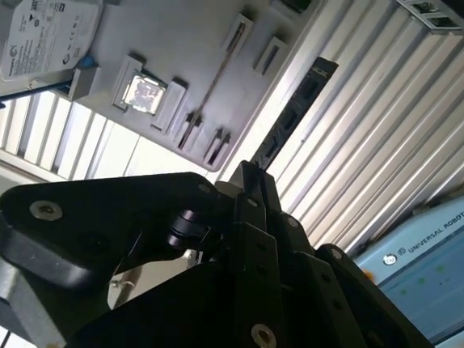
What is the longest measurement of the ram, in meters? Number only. 0.056
